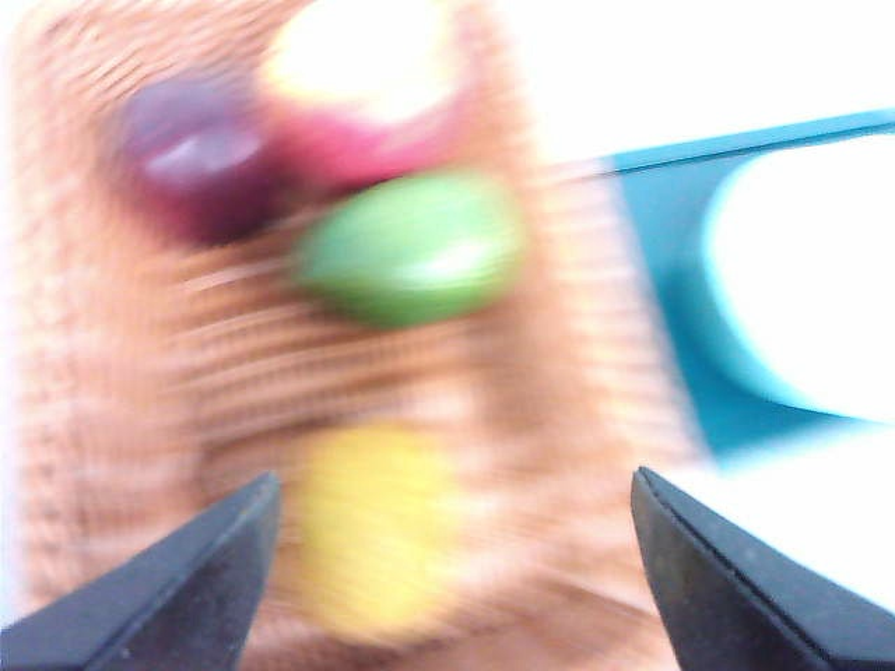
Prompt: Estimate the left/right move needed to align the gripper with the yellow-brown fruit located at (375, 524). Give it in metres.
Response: Left by 0.028m.

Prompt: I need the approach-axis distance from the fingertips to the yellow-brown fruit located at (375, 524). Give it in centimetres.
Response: Roughly 6.5cm.

